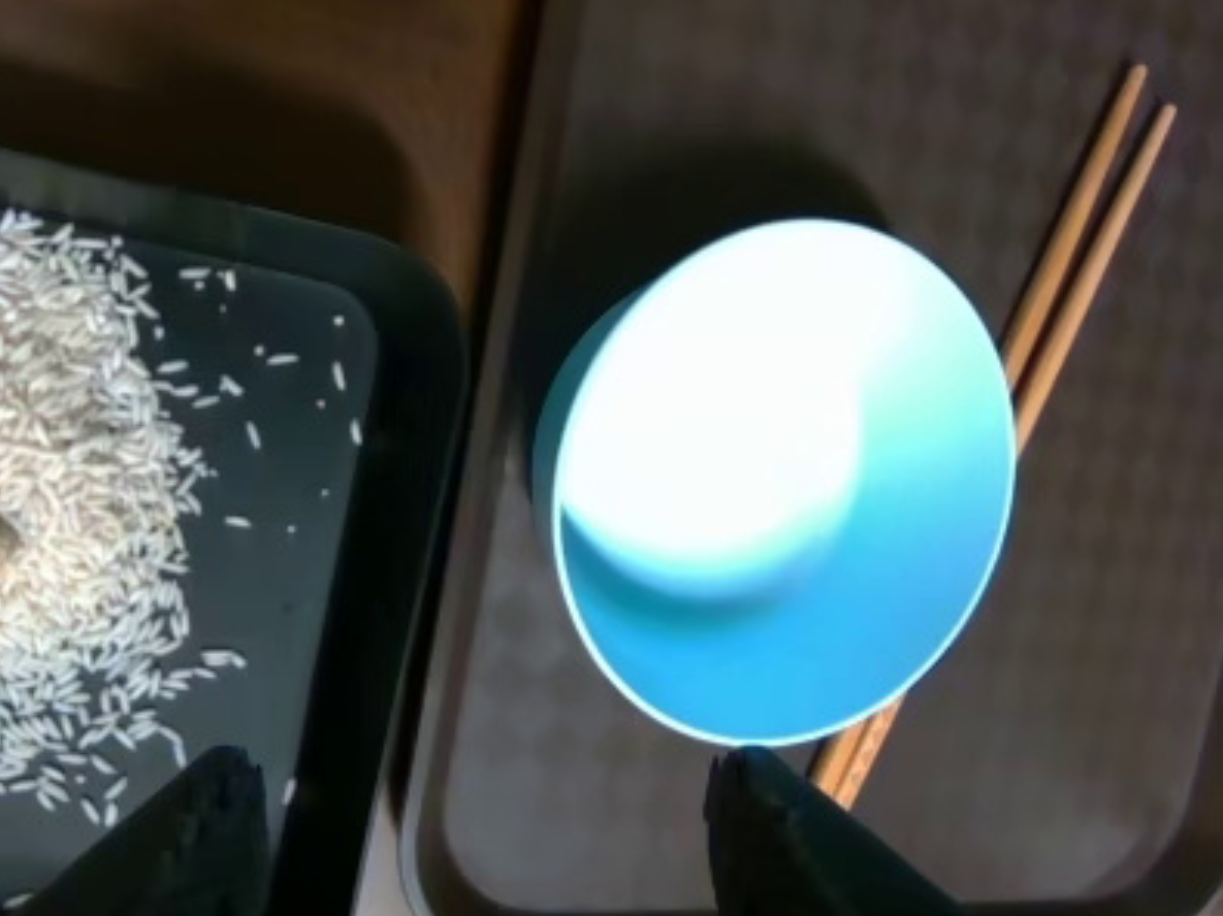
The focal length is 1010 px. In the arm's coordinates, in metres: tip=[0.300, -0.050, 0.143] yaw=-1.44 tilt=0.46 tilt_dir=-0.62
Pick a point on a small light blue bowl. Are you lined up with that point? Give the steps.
Small light blue bowl: at (772, 468)
Spot straight below the gripper: (275, 511)
Gap right in the picture ≈ 0.130 m
Gap up in the picture ≈ 0.007 m
Picture right, in the arm's axes = (cos(yaw), sin(yaw)) = (cos(-1.44), sin(-1.44)) = (0.130, -0.991)
Picture up, in the arm's axes = (-sin(yaw), cos(yaw)) = (0.991, 0.130)
Move = gap right × picture right + gap up × picture up = 0.130 × (0.130, -0.991) + 0.007 × (0.991, 0.130) = (0.024, -0.128) m
Target = tip + move = (0.300, -0.050) + (0.024, -0.128) = (0.324, -0.178) m
Length of the move = √(0.024² + (-0.128)²) = 0.130 m
Lined up (within 0.02 m)? 0.130 ≥ 0.02, so no
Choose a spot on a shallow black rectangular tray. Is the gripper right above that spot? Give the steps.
Shallow black rectangular tray: at (304, 586)
Spot straight below the gripper: (275, 511)
Gap right in the picture ≈ 0.007 m
Gap up in the picture ≈ -0.018 m
Picture right, in the arm's axes = (cos(yaw), sin(yaw)) = (cos(-1.44), sin(-1.44)) = (0.130, -0.991)
Picture up, in the arm's axes = (-sin(yaw), cos(yaw)) = (0.991, 0.130)
Move = gap right × picture right + gap up × picture up = 0.007 × (0.130, -0.991) + (-0.018) × (0.991, 0.130) = (-0.017, -0.009) m
Target = tip + move = (0.300, -0.050) + (-0.017, -0.009) = (0.283, -0.059) m
Length of the move = √((-0.017)² + (-0.009)²) = 0.019 m
Lined up (within 0.02 m)? 0.019 < 0.02, so yes
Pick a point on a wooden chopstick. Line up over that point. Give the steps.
Wooden chopstick: at (1035, 363)
Spot straight below the gripper: (275, 511)
Gap right in the picture ≈ 0.221 m
Gap up in the picture ≈ 0.034 m
Picture right, in the arm's axes = (cos(yaw), sin(yaw)) = (cos(-1.44), sin(-1.44)) = (0.130, -0.991)
Picture up, in the arm's axes = (-sin(yaw), cos(yaw)) = (0.991, 0.130)
Move = gap right × picture right + gap up × picture up = 0.221 × (0.130, -0.991) + 0.034 × (0.991, 0.130) = (0.062, -0.215) m
Target = tip + move = (0.300, -0.050) + (0.062, -0.215) = (0.362, -0.265) m
Length of the move = √(0.062² + (-0.215)²) = 0.224 m
Lined up to begin with (within 0.02 m)? 0.224 ≥ 0.02, so no
